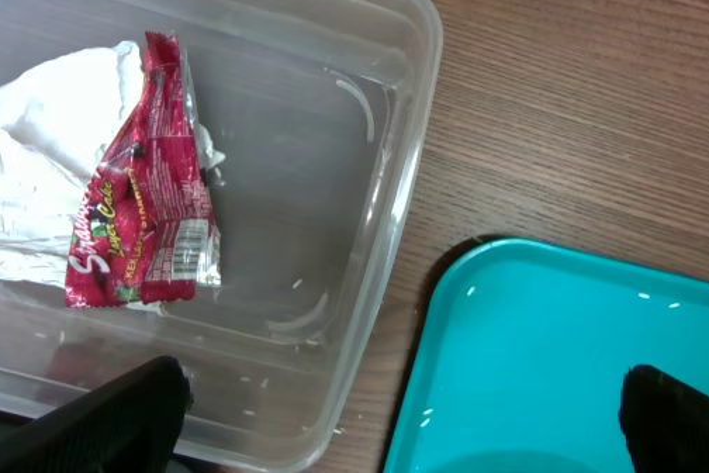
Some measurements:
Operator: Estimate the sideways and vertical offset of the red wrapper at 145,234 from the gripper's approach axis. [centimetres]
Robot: Left by 12.7cm, down by 3.2cm
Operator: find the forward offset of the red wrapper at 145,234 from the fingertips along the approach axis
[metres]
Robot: 0.126m
